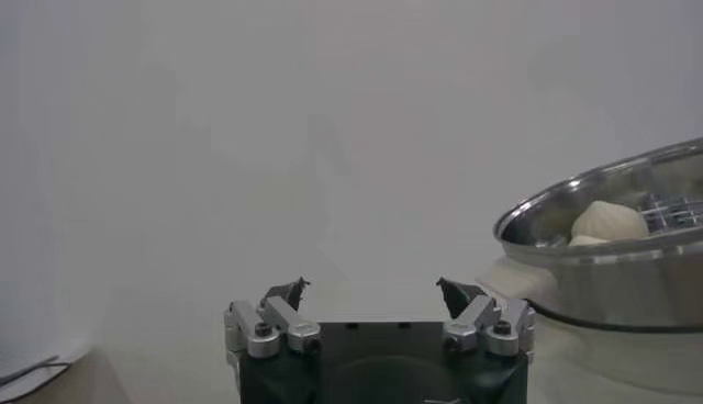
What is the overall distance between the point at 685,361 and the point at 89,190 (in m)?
0.802

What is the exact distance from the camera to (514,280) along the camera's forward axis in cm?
34.5

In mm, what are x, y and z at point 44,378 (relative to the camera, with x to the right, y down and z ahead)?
(-454, 257, 528)

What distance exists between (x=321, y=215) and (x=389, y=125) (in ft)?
0.669

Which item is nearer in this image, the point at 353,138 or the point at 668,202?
the point at 668,202

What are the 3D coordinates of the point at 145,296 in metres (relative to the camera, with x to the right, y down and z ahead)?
(-0.372, 0.167, 0.643)

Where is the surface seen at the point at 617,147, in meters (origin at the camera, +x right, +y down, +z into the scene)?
(0.516, -0.109, 0.697)

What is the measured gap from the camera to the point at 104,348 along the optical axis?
2.116ft

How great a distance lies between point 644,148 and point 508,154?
0.925 ft

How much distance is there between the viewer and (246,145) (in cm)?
63.6

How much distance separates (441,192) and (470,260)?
14.3 cm

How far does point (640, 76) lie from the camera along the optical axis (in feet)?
2.269

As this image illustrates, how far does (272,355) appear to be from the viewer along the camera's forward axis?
0.514ft

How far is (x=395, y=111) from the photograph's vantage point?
65.3 centimetres

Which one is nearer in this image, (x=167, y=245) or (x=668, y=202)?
(x=668, y=202)

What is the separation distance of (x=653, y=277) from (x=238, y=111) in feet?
1.962

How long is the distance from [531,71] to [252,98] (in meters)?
0.514

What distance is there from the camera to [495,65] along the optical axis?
663 millimetres

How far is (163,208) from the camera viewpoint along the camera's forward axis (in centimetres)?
63.3

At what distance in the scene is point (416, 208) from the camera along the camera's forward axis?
2.197ft
